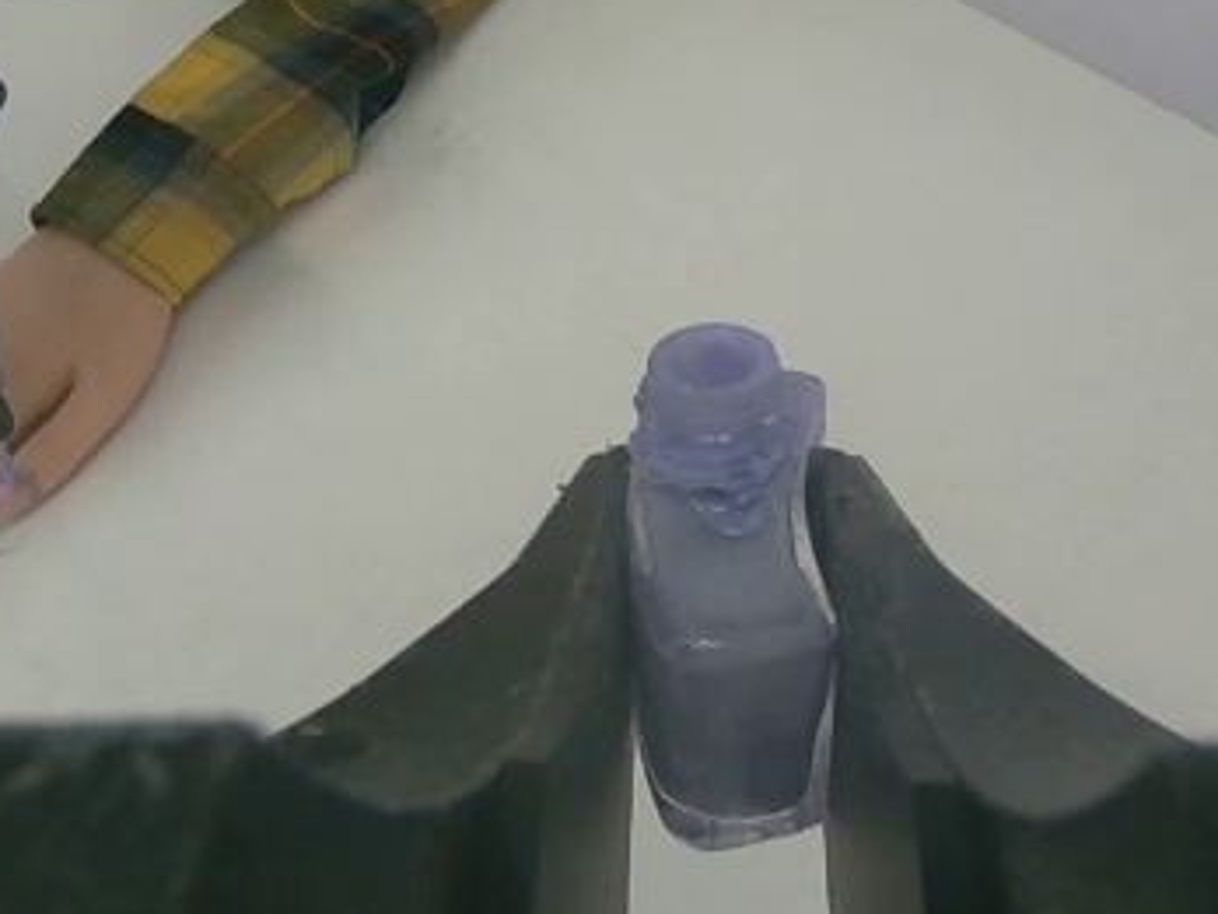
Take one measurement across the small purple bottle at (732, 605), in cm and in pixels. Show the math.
Physical span ≈ 4.7 cm
Opposite edges: (719, 323), (743, 844)
Span in pixels = √((743 - 719)² + (844 - 323)²) = 522 px
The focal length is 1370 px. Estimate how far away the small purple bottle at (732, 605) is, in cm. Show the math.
Distance = focal length · physical span / span in pixels = 1370 · 4.7 / 522 = 12.3 cm
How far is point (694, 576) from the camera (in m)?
0.118
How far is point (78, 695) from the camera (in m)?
0.432
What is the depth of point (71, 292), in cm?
49.5
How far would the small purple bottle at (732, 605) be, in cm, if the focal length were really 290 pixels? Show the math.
Distance = focal length · physical span / span in pixels = 290 · 4.7 / 522 = 2.6 cm
